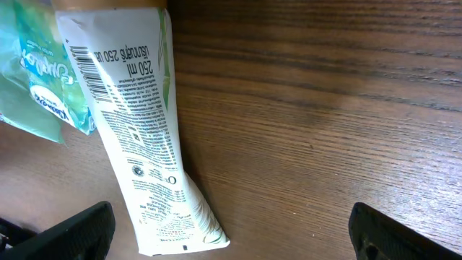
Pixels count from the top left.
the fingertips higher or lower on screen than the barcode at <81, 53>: lower
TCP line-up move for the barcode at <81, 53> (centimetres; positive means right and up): -6.0, 6.0
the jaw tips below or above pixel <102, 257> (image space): above
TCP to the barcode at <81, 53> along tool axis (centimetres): 2.6
